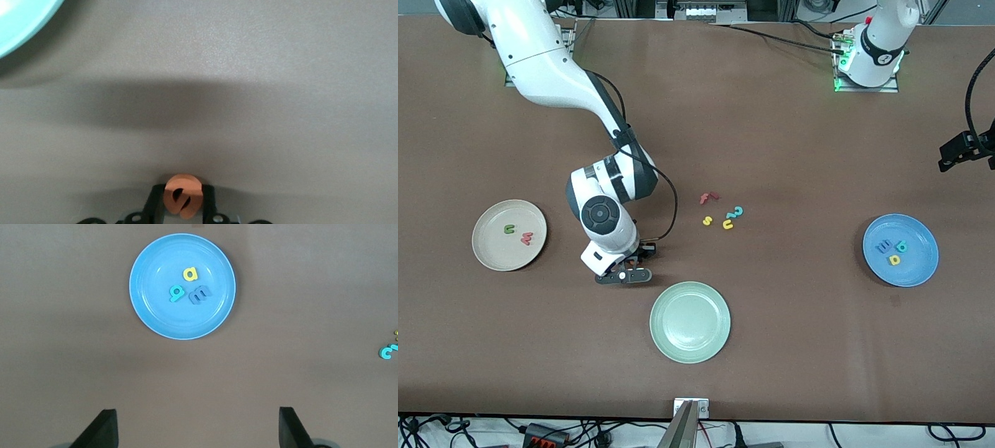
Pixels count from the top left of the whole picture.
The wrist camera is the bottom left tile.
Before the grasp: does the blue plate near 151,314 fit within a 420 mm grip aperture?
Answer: Yes
